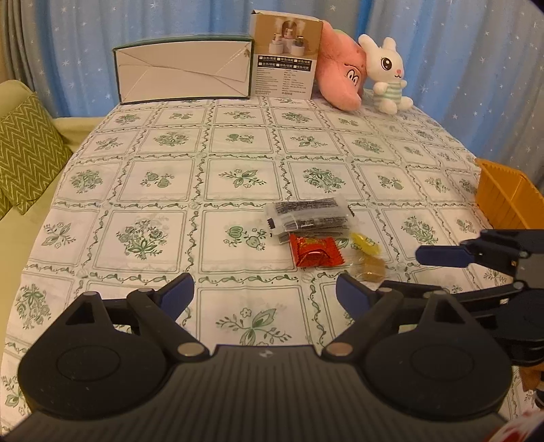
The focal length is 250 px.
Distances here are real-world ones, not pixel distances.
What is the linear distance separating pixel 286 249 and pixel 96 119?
96.3cm

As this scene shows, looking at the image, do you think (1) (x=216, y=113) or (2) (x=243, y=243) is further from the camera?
(1) (x=216, y=113)

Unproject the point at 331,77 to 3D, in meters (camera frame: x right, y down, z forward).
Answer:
(0.139, -0.289, 0.465)

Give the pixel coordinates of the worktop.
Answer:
(163,190)

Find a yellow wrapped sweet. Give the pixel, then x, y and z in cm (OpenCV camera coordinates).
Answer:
[366, 243], at (9.5, 2.7, 22.7)

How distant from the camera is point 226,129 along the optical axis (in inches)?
14.44

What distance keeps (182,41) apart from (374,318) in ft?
1.63

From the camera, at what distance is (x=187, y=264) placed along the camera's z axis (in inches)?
8.18

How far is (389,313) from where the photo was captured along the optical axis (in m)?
0.08

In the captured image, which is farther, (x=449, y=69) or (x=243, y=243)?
(x=449, y=69)

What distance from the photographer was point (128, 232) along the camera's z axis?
0.22 m

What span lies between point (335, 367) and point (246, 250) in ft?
0.57

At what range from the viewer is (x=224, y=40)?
381mm

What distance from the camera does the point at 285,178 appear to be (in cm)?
30.2

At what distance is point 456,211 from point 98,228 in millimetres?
455

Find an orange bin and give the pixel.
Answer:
(507, 201)

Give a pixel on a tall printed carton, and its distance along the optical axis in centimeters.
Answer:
[286,54], 43.1 centimeters

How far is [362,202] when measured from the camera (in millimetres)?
286

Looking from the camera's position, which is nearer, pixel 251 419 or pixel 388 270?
pixel 251 419

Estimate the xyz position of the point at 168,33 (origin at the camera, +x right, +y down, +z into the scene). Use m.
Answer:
(-0.315, -0.591, 0.627)

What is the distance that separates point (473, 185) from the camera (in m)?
0.36

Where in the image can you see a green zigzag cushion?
[24, 153]

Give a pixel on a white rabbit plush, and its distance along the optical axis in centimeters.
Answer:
[388,75], 44.6 centimeters
